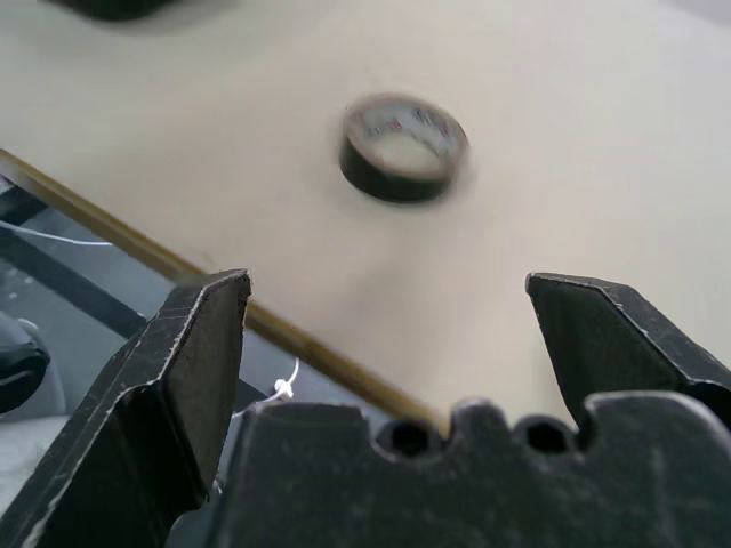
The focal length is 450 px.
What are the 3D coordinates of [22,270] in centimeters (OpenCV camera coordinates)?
(-69.5, 0.0, 91.5)

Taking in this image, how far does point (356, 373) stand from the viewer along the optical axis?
5.66 inches

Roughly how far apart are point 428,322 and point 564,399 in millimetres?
70

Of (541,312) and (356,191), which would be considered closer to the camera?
(541,312)

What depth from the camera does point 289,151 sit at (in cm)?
19.5

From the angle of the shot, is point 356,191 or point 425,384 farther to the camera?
point 356,191

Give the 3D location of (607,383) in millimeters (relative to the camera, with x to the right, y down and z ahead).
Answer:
(41, 18, 73)

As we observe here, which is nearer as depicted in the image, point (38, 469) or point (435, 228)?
point (38, 469)

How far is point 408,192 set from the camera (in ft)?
0.61

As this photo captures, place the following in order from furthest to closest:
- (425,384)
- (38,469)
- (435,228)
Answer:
(435,228), (425,384), (38,469)

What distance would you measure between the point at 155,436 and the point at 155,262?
0.358 feet

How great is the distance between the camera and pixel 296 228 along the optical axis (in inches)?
6.77

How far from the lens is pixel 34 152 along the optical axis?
0.569 ft

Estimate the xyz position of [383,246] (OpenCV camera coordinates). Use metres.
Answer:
(0.009, -0.009, 0.174)

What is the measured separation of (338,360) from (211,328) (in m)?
0.07

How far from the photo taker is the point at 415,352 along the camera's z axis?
0.15m

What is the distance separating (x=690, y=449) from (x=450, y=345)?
0.346 ft

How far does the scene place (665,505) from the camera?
0.04 m

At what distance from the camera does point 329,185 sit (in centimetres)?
18.8

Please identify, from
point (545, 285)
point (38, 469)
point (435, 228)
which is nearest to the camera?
point (38, 469)

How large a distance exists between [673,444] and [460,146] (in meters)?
0.17

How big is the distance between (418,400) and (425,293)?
40 millimetres

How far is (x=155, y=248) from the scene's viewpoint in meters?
0.16
